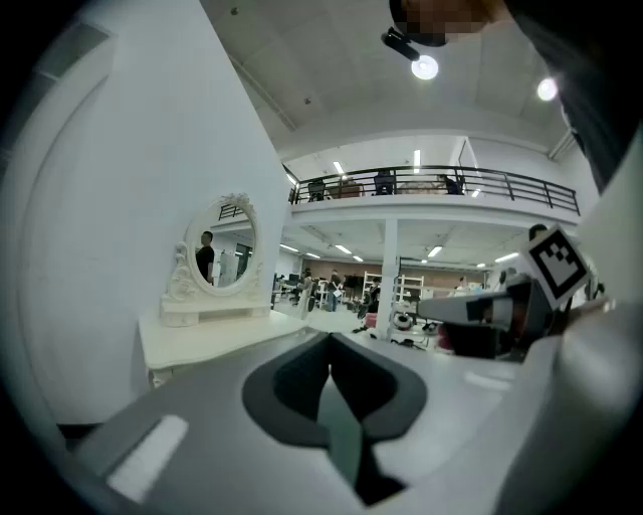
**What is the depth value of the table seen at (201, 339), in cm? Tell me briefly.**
52 centimeters.

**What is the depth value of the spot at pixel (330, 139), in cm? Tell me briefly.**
372 centimeters.

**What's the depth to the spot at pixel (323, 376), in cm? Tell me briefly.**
9 centimeters.

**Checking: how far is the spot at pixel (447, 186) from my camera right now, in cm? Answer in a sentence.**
It's about 251 centimeters away.

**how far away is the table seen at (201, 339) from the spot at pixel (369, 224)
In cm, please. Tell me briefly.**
About 334 centimeters apart.

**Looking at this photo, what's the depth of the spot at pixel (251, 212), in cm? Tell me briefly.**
Roughly 102 centimeters.

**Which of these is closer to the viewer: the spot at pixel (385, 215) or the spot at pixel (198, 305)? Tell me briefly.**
The spot at pixel (198, 305).

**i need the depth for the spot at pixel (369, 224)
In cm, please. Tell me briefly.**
Roughly 326 centimeters from the viewpoint.

